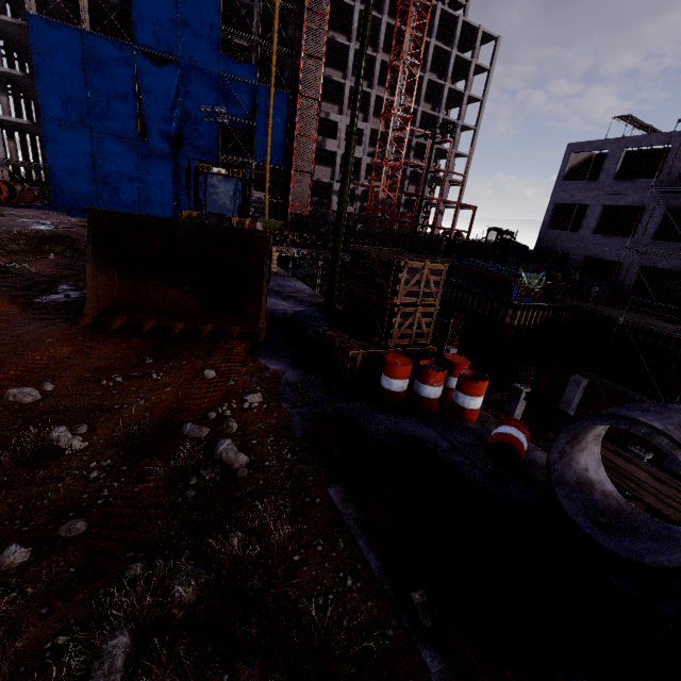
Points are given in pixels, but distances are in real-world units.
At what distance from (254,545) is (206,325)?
5174 mm

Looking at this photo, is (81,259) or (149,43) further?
(149,43)

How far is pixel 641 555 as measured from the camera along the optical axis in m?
3.82

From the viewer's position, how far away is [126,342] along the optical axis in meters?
7.57

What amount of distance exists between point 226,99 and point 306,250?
22655 millimetres

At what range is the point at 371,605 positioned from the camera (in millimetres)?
3189

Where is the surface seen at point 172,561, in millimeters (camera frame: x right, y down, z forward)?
(-1606, 2116, 3264)

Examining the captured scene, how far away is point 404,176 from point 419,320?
52.6 m

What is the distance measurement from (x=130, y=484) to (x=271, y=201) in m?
46.8

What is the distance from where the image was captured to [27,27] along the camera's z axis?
103ft

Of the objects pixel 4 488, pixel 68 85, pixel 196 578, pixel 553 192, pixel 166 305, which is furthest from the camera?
pixel 68 85

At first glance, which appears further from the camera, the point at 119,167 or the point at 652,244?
the point at 119,167

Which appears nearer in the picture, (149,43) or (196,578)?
(196,578)

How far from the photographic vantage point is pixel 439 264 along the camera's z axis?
7.16 m

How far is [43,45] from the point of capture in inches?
1205

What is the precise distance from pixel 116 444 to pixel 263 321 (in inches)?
150

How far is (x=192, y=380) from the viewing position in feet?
21.0

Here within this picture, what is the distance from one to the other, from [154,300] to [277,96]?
42027 millimetres

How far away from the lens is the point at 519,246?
111ft

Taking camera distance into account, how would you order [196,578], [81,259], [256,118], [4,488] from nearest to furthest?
1. [196,578]
2. [4,488]
3. [81,259]
4. [256,118]

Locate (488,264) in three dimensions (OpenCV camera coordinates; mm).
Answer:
(9645, -4944, 22125)

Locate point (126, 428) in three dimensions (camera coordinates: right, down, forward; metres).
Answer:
(-3.19, 1.30, 5.06)

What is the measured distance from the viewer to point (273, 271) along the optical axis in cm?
1770
